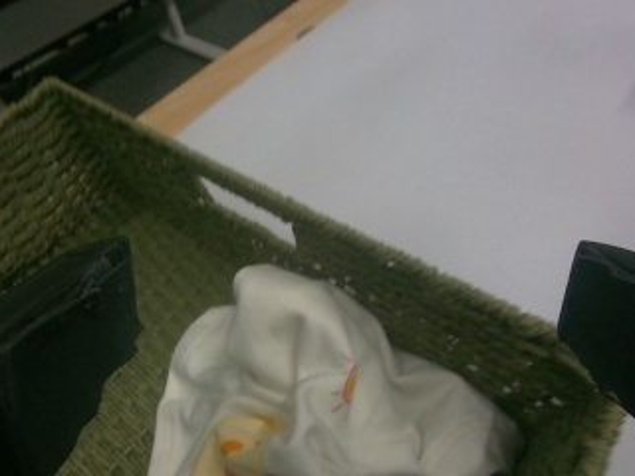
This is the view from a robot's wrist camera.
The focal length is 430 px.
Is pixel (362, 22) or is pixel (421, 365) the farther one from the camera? The more distant is pixel (362, 22).
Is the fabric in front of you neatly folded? No, it is crumpled.
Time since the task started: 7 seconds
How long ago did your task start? The task started 7 seconds ago.
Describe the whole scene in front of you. A green woven basket with a handle slot in its side sits on a white surface with a wooden edge. Inside it is a crumpled, pale piece of fabric with some yellow and orange markings. Two dark gripper jaws show at the left and right edges, and a dark floor area is visible at the top left.
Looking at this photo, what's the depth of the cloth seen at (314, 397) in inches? Somewhere near 7.0 in.
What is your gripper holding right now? Nothing, the jaws are open.
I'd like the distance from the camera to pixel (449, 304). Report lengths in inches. The depth is 7.0 in.
